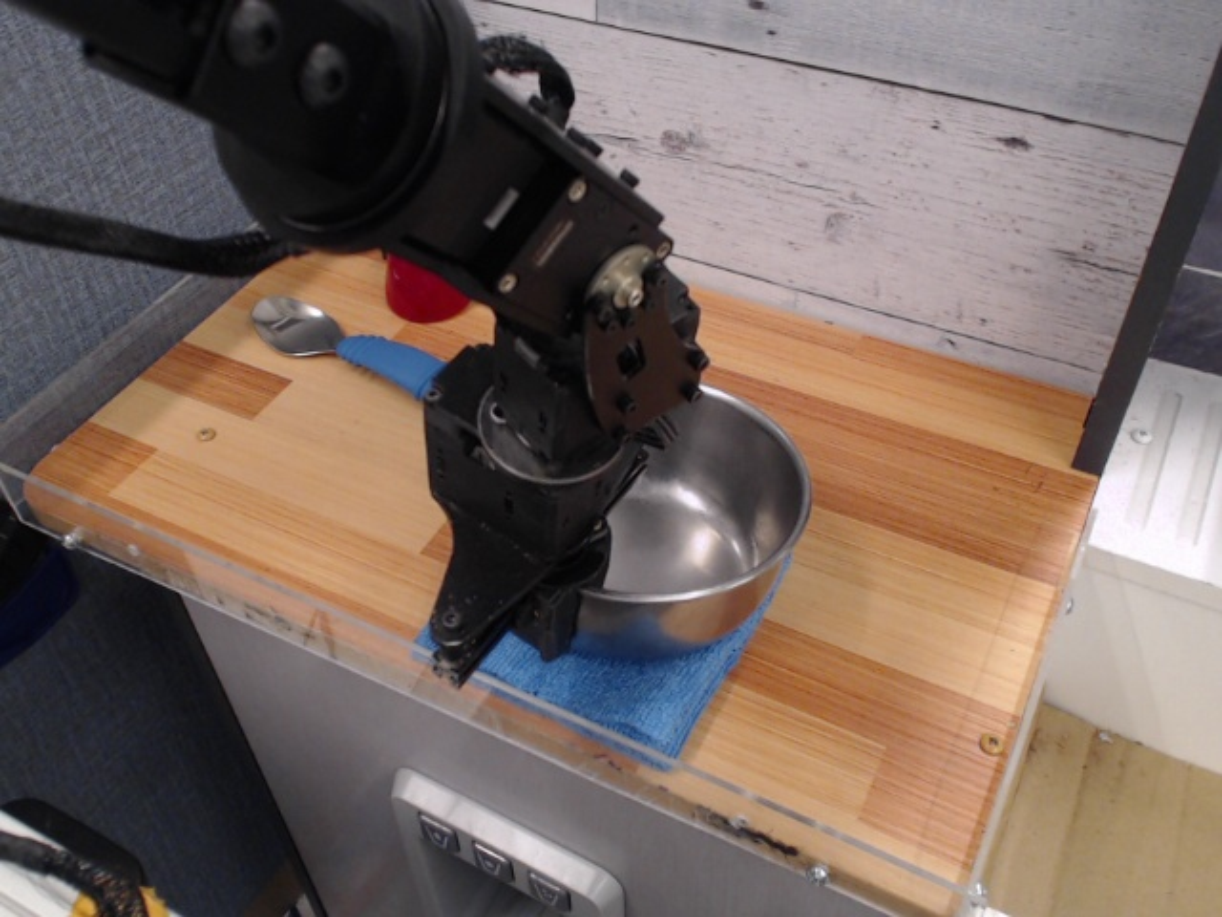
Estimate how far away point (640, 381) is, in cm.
28.2
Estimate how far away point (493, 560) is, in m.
0.334
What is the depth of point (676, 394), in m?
0.301
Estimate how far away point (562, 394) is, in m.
0.278
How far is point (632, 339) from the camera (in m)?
0.266
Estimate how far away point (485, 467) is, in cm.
32.1
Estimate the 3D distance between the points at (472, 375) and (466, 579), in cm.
5.8
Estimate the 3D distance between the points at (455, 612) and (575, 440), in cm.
6.4
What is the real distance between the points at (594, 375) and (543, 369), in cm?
1.7
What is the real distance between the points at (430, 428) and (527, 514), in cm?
3.6
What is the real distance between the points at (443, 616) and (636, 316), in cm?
11.1
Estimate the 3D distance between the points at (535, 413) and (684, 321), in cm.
4.4
